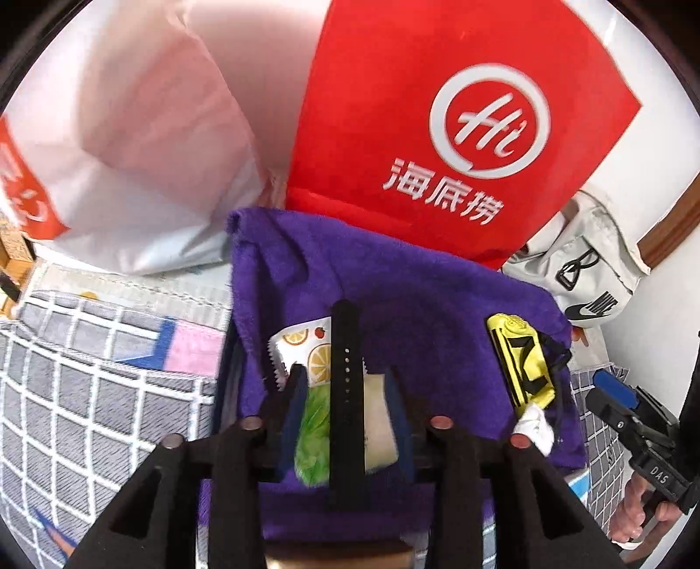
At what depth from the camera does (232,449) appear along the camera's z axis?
0.208ft

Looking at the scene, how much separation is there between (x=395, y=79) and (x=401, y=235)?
0.129 meters

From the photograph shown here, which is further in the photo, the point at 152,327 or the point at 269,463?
the point at 152,327

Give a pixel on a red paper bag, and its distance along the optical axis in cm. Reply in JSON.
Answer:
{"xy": [438, 110], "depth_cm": 12.0}

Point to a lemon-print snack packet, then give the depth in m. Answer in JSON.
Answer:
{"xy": [315, 350], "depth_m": 0.165}

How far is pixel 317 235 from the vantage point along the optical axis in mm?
194

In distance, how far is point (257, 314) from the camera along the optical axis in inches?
6.14

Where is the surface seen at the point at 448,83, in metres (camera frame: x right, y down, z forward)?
(0.057, -0.122, 0.103)

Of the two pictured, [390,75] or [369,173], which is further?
[369,173]

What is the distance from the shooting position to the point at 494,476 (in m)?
0.063

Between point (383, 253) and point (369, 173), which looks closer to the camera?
point (369, 173)

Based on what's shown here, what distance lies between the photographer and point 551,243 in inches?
9.18

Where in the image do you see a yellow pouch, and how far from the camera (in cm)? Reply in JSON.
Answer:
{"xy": [521, 359], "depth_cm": 21.8}

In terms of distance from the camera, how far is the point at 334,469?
0.125 m

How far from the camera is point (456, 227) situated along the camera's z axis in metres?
0.203

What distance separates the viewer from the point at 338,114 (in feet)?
0.430

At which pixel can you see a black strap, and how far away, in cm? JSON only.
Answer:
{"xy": [344, 438], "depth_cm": 13.7}

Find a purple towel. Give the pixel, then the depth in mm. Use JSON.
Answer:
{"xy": [394, 285], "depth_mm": 223}

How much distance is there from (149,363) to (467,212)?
0.851 ft

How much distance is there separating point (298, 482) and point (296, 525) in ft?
0.106

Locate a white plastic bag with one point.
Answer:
(131,153)

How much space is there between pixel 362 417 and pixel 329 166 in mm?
162

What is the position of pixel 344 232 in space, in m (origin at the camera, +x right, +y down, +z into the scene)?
(-0.001, -0.054, 0.199)
